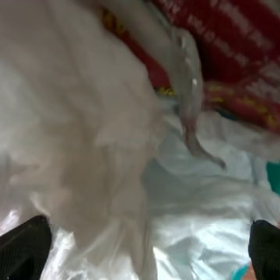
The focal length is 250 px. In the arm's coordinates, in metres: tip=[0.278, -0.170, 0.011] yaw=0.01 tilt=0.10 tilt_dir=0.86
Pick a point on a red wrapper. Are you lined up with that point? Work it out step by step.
Red wrapper: pixel (274, 70)
Where the gripper would land: (148, 228)
Offset right in the picture ≈ 0.020 m
Offset up in the picture ≈ 0.062 m
Picture right, in the arm's axes = (cos(yaw), sin(yaw)) = (cos(0.01), sin(0.01)) = (1.000, 0.010)
Picture up, in the arm's axes = (-sin(yaw), cos(yaw)) = (-0.010, 1.000)
Move = offset right × picture right + offset up × picture up = 0.020 × (1.000, 0.010) + 0.062 × (-0.010, 1.000) = (0.019, 0.062) m
Goal = tip + move = (0.278, -0.170) + (0.019, 0.062) = (0.297, -0.108) m
Length of the move = √(0.019² + 0.062²) = 0.065 m
Lined up (within 0.02 m)? 0.065 ≥ 0.02, so no
